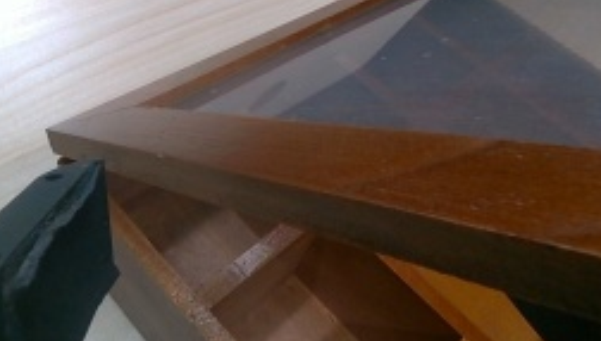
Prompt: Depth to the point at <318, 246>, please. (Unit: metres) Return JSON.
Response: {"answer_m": 0.221}

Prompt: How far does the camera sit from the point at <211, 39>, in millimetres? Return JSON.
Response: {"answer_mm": 296}

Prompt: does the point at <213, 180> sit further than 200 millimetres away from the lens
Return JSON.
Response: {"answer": false}

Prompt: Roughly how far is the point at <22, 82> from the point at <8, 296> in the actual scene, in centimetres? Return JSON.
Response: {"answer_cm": 20.9}

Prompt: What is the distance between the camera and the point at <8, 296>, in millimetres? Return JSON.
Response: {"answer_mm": 63}

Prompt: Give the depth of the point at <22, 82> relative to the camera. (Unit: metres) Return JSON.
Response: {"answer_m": 0.238}

